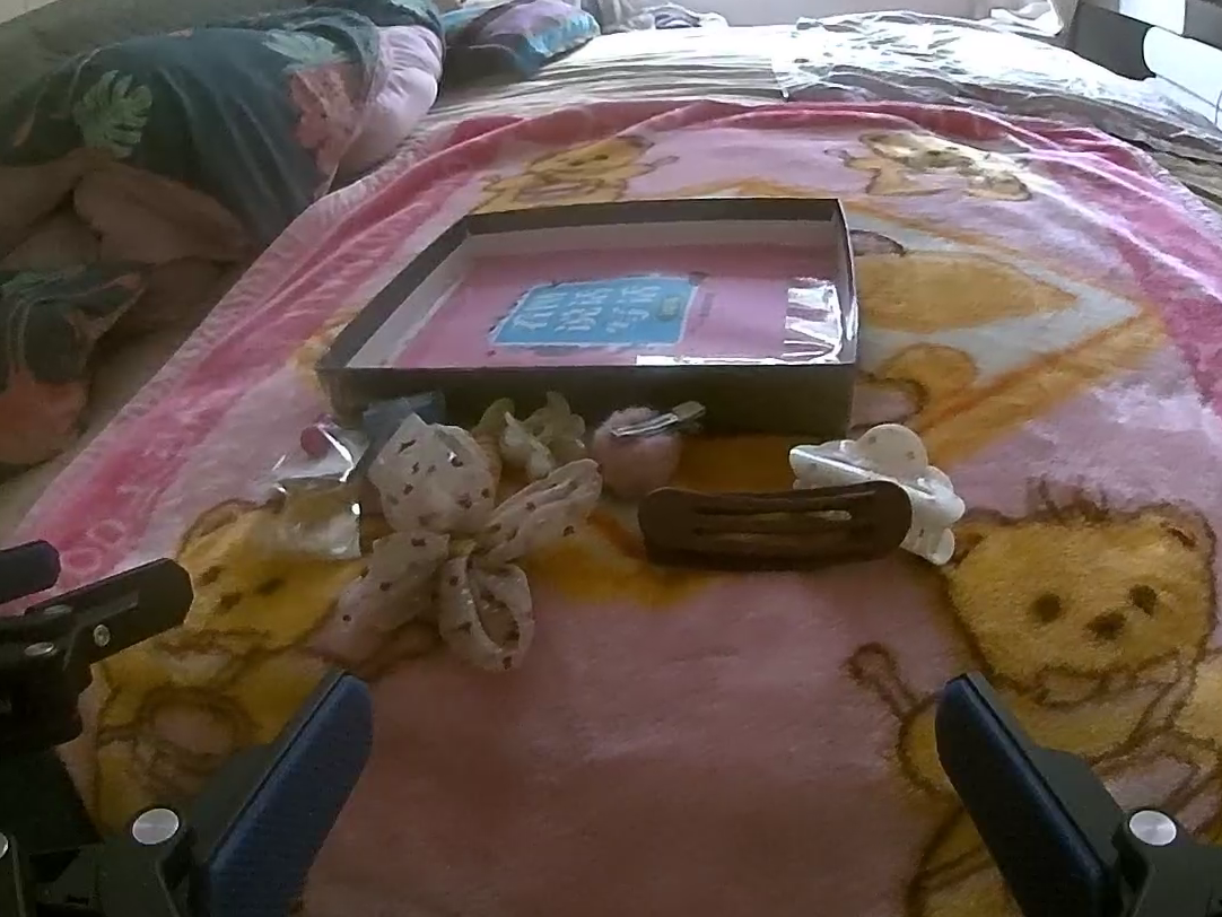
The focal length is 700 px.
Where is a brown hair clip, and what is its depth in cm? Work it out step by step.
Position in the image: (853, 522)
Endpoints: (642, 531), (911, 523)
Span in pixels = sqrt((911 - 642)^2 + (531 - 523)^2) = 269 px
Physical span ≈ 10.4 cm
Depth = focal length * physical span / span in pixels = 700 * 10.4 / 269 = 27.1 cm
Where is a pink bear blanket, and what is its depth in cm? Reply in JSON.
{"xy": [683, 832], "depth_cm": 20.5}
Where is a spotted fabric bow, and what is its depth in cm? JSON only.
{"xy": [451, 552], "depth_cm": 26.9}
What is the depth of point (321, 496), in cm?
32.2
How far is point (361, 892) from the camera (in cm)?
20.7
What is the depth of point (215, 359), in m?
0.501
